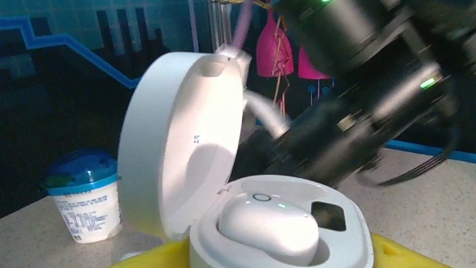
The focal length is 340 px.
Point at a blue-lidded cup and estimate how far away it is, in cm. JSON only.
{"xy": [81, 180], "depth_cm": 42.6}
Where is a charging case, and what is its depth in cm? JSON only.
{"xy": [183, 119], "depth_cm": 8.1}
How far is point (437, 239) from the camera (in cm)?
44.2
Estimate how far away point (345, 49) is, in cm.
19.7
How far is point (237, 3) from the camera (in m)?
0.836
